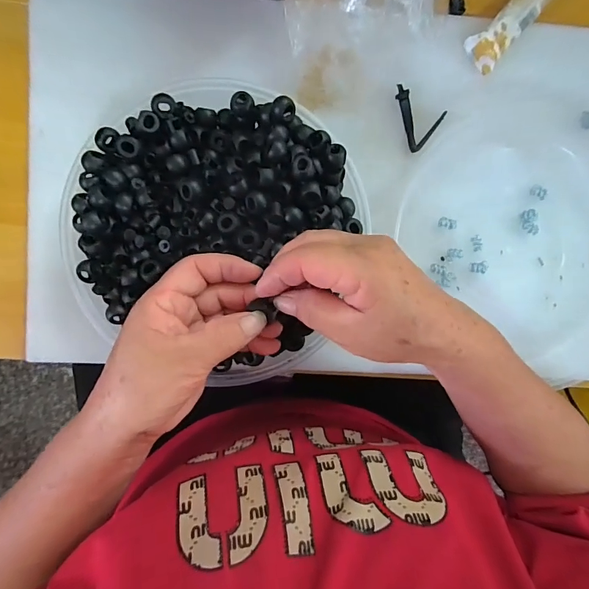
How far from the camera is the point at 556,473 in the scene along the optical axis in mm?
248

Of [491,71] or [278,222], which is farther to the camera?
[491,71]

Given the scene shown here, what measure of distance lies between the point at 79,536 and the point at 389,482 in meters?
0.185

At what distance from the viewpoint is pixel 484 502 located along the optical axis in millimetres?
246

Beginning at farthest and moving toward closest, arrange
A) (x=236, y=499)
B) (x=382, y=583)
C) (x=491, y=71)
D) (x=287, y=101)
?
1. (x=491, y=71)
2. (x=287, y=101)
3. (x=236, y=499)
4. (x=382, y=583)

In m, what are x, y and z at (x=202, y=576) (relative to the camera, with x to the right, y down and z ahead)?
(-0.044, 0.137, 0.193)

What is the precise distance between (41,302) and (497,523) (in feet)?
1.239

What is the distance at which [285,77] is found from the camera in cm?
33.3

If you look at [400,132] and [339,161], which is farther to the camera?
[400,132]

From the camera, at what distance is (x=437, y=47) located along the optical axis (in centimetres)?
32.5

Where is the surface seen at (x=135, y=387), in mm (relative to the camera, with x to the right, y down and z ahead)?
(-83, 49, 210)

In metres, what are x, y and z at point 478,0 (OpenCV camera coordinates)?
(0.169, -0.270, 0.348)

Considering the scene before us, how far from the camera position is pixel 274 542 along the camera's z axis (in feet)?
0.683

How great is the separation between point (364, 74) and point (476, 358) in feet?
0.839

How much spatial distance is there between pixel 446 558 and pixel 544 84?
38.6 cm

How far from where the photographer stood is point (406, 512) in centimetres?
22.3

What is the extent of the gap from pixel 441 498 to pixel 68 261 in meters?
0.306

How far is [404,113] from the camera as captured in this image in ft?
1.096

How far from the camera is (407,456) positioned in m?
0.265

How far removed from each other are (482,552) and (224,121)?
0.336 meters

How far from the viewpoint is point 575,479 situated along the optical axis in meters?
0.250

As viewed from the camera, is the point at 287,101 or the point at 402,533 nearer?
the point at 402,533

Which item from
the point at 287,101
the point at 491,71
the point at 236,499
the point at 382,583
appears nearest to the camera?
the point at 382,583
